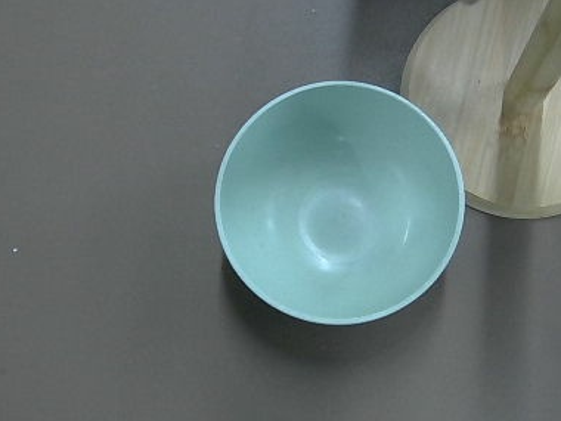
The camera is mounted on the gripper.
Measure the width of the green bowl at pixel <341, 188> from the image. 13.3 centimetres
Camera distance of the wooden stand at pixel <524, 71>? 36.6 centimetres
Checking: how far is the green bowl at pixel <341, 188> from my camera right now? 41.4 centimetres
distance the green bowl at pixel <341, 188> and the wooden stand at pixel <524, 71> 12.4 centimetres
